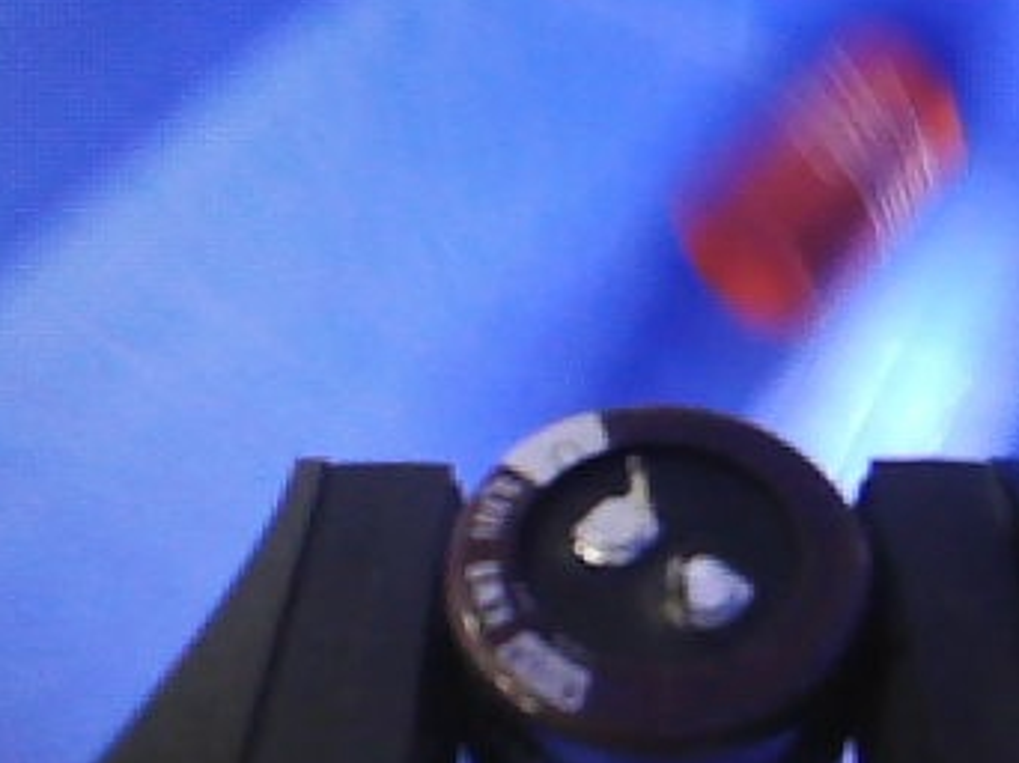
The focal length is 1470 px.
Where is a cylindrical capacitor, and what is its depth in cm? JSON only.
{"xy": [654, 567], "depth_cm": 9.7}
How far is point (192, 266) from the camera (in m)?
0.366
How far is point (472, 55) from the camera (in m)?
0.434
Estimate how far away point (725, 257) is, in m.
0.386
